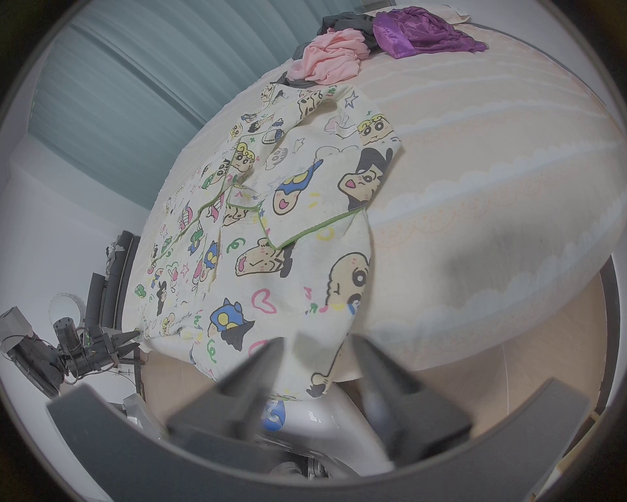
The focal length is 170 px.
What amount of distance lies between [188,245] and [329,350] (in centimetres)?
26.9

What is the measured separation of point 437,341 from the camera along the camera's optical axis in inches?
3.00

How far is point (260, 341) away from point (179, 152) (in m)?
2.023

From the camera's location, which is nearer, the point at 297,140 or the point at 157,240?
the point at 297,140

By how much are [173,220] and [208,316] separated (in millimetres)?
352

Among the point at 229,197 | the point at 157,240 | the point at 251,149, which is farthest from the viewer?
the point at 157,240

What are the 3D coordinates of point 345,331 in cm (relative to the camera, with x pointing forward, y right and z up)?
(8.4, 1.7, -4.3)

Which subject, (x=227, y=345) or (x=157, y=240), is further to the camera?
(x=157, y=240)

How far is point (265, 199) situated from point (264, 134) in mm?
135

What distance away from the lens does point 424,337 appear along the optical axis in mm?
79

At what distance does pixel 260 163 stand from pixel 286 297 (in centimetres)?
19.1

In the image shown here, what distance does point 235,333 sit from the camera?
122 millimetres

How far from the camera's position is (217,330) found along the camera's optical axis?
0.133 m

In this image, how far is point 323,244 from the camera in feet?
0.364

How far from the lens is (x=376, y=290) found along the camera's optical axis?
9.7 centimetres

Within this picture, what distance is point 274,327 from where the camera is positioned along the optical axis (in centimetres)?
10.9

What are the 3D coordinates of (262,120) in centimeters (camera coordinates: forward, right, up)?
(27.7, -10.0, 26.0)

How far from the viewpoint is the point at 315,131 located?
0.593 feet

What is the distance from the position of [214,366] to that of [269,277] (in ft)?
0.371

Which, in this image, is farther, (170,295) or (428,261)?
(170,295)

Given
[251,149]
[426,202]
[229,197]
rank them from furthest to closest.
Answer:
[251,149] > [229,197] > [426,202]

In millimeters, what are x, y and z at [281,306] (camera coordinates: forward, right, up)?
(113, -22, -39)

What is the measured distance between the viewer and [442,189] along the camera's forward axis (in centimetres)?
9.5
